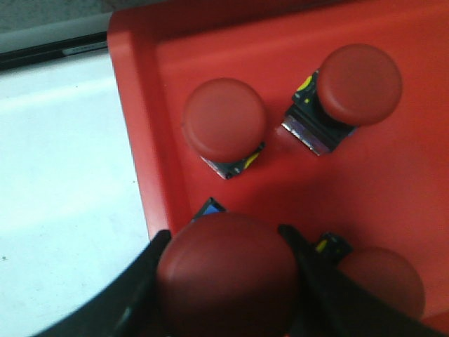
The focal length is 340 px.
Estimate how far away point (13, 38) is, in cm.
20.6
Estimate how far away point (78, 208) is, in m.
0.219
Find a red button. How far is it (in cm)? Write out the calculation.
Position in the image: (359, 83)
Edge pixels: (317, 84), (401, 84)
Apparent size = 401 − 317 = 84 px
Physical size ≈ 3.7 cm
Depth = focal length × physical size ÷ apparent size = 340 × 3.7 ÷ 84 = 15.0 cm
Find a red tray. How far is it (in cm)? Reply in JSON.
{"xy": [377, 192], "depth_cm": 22.3}
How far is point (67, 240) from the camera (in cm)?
21.5
